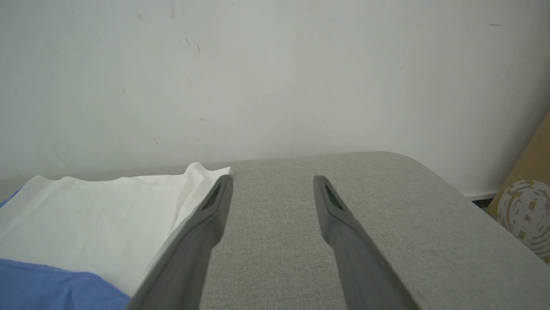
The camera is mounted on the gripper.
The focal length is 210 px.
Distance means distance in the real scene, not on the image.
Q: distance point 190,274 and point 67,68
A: It comes to 57.2 cm.
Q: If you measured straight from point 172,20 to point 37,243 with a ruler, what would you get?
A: About 39.7 cm.
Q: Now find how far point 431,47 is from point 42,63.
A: Roughly 81.6 cm.
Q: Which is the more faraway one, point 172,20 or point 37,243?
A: Point 172,20 sits farther back.
